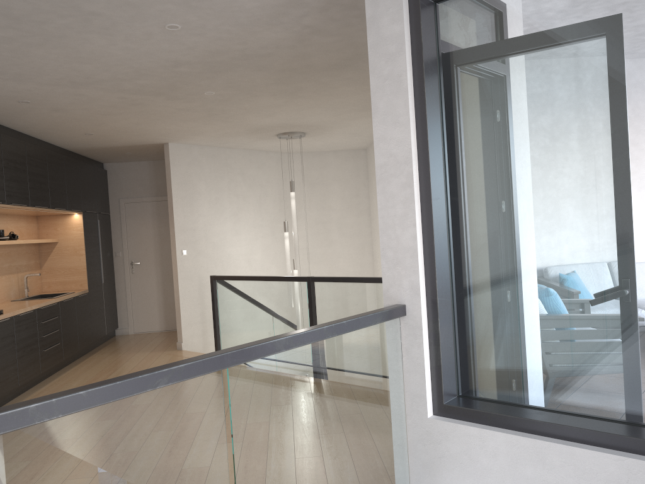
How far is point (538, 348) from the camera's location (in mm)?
2300

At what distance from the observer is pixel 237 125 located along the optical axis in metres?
6.34

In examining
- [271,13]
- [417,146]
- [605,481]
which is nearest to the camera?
[605,481]

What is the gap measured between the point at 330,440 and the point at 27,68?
10.9 ft

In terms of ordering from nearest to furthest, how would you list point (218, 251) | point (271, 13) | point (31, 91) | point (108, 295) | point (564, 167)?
point (564, 167) < point (271, 13) < point (31, 91) < point (218, 251) < point (108, 295)

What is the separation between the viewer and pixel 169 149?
7220 millimetres

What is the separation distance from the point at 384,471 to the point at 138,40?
285cm

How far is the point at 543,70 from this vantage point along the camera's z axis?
7.29 feet

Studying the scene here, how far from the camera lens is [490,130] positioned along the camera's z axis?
238 centimetres

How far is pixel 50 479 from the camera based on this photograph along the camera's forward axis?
1.35 m

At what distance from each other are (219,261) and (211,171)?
125 cm

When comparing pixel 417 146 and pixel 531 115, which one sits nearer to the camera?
pixel 531 115

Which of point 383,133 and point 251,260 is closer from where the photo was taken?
point 383,133

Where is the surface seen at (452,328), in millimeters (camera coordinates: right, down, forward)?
(592, 392, 2544)

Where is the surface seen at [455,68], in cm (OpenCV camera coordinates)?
(59, -77, 247)

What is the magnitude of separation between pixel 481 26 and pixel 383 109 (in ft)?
1.74

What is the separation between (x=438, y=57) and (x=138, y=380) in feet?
6.14

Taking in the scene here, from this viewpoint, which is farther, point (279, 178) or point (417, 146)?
point (279, 178)

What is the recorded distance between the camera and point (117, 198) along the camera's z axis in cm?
875

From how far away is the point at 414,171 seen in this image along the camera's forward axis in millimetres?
2453

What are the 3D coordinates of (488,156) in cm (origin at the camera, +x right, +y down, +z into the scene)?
(71, -37, 239)

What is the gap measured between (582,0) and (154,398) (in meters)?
2.06

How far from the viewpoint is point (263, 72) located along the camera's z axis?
4.32m
